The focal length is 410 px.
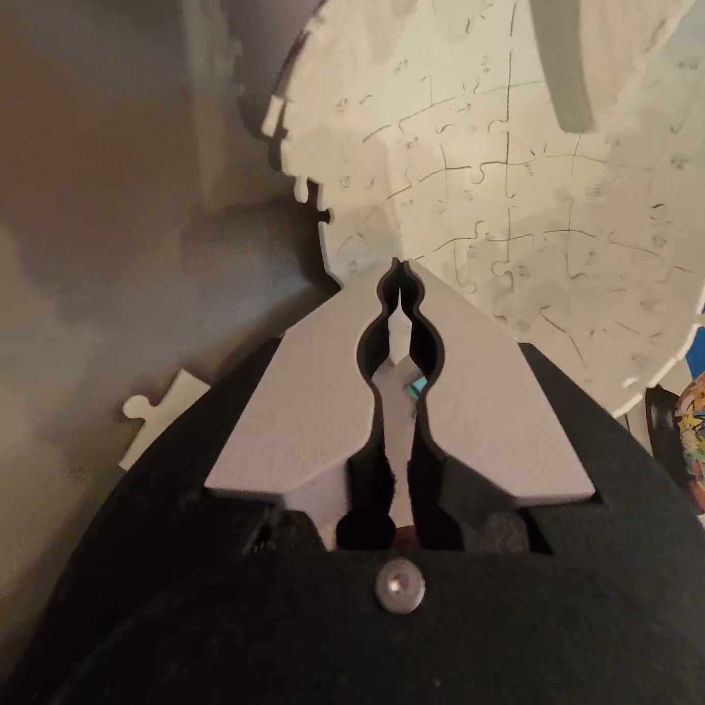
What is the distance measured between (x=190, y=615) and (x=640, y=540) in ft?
0.195

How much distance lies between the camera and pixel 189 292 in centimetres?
11.9

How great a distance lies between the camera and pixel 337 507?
0.250 feet

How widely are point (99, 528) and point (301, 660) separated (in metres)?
0.036

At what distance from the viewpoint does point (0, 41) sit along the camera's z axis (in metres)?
0.098

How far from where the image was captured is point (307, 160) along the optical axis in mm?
94

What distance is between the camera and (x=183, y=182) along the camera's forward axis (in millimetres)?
118

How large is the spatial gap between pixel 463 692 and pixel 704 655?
0.027 meters

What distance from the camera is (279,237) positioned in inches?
5.17

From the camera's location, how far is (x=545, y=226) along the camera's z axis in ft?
0.400

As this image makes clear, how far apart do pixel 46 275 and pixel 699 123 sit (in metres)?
0.163

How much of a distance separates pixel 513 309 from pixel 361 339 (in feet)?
0.221

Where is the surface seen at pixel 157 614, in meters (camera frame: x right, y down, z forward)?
(-0.022, 0.029, 0.054)

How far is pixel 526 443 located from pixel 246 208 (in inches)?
4.08

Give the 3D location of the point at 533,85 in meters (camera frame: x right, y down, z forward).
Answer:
(0.050, -0.074, 0.099)

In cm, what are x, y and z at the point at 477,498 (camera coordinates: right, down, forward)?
(2.1, 2.3, 6.9)

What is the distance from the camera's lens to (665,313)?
0.108 metres

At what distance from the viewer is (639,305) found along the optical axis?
113 millimetres
